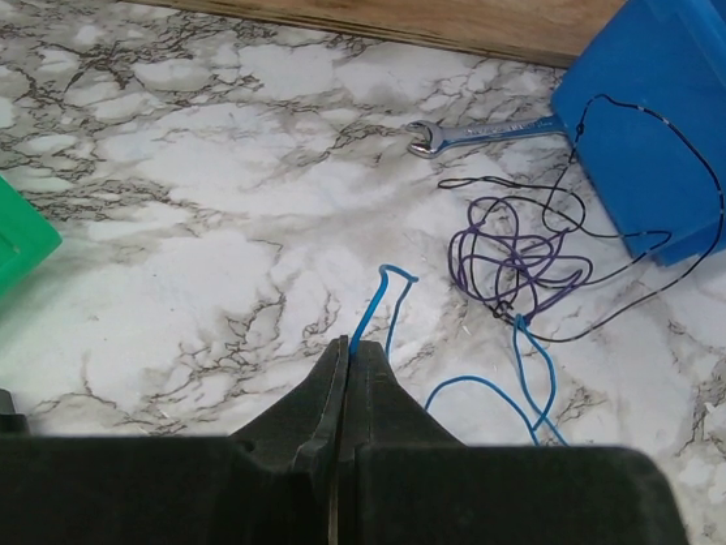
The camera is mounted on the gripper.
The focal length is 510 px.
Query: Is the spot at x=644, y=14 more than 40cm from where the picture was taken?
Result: nope
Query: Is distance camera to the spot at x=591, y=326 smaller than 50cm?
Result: yep
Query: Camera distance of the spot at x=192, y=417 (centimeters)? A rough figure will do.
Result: 23cm
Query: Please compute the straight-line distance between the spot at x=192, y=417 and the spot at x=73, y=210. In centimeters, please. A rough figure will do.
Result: 11cm
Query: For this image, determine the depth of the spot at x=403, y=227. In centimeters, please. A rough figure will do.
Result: 29cm
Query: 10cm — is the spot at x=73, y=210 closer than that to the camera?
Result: nope
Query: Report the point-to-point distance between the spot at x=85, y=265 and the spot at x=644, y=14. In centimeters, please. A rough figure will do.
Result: 31cm
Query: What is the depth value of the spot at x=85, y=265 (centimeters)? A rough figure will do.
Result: 24cm
